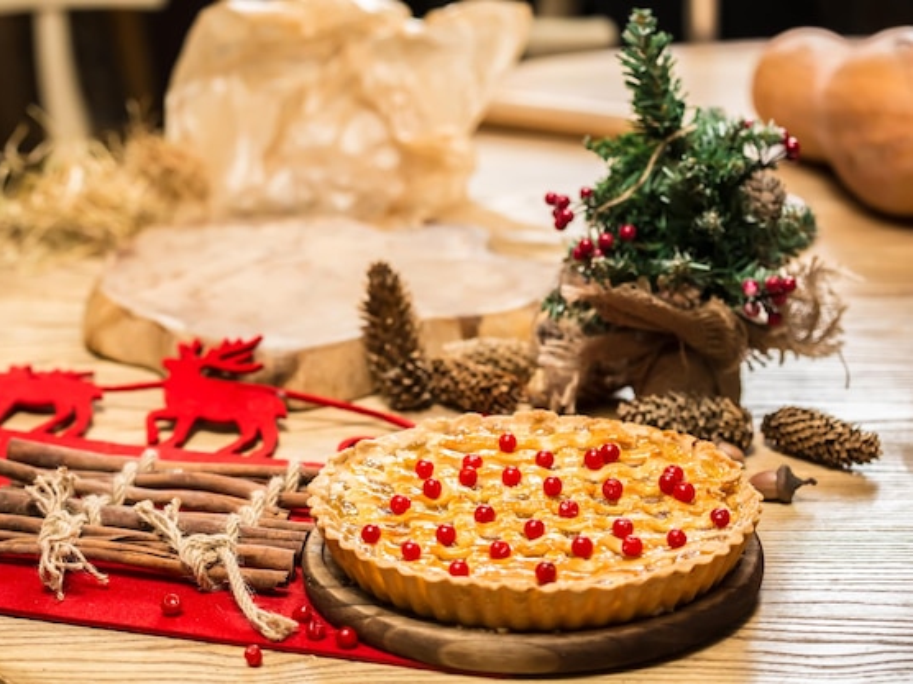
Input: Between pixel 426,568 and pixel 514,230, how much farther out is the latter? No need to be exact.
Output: About 0.8 metres.
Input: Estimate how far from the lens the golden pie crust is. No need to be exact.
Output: About 1.3 metres.
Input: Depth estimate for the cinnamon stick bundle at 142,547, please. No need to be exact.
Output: About 1.4 metres.
